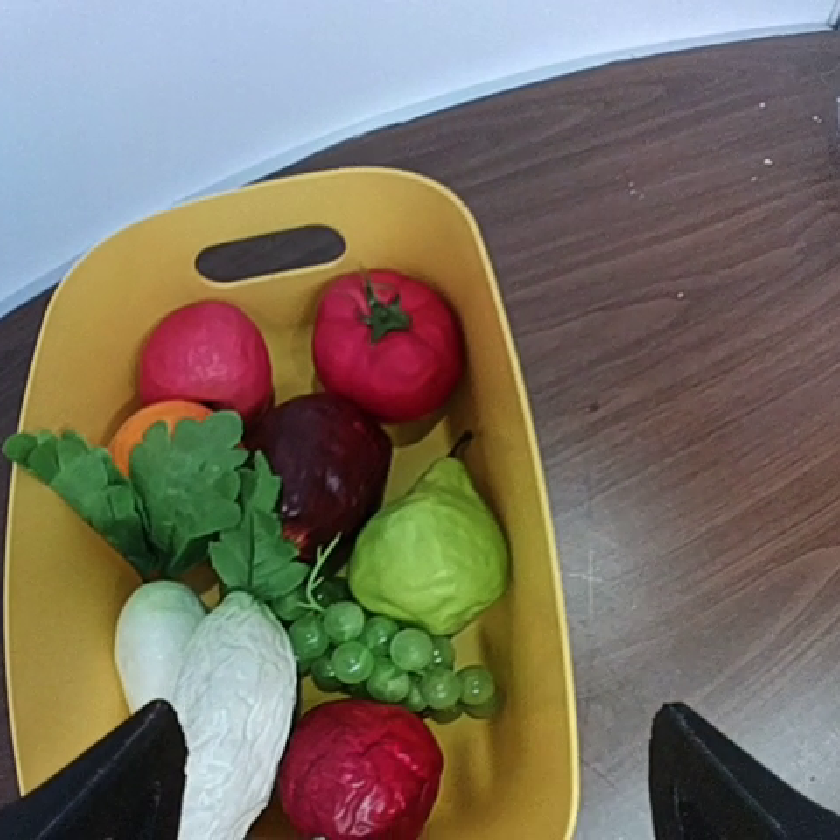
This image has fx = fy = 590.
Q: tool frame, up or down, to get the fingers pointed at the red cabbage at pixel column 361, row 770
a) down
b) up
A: a
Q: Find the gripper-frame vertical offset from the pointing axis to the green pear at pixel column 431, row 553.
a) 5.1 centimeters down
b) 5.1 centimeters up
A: a
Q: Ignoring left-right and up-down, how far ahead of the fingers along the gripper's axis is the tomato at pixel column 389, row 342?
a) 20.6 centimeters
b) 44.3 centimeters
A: a
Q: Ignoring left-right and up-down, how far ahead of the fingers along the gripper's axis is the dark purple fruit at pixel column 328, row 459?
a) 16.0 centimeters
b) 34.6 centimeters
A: a
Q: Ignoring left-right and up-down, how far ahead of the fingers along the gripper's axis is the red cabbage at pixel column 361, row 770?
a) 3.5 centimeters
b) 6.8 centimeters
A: b
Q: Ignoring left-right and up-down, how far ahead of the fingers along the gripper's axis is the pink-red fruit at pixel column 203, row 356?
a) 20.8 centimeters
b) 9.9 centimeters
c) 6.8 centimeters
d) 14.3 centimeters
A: a
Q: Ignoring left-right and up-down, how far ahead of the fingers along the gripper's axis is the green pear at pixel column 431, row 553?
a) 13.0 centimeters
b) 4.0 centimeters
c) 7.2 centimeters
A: a
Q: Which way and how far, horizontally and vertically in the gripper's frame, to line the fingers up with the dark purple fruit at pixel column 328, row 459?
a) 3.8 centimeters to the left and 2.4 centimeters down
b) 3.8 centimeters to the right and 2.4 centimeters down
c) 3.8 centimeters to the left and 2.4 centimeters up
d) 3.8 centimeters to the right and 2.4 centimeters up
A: a
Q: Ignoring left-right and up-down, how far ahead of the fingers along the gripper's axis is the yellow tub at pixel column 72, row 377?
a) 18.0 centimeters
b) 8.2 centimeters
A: a
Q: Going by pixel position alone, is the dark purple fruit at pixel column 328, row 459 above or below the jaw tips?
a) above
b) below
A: a
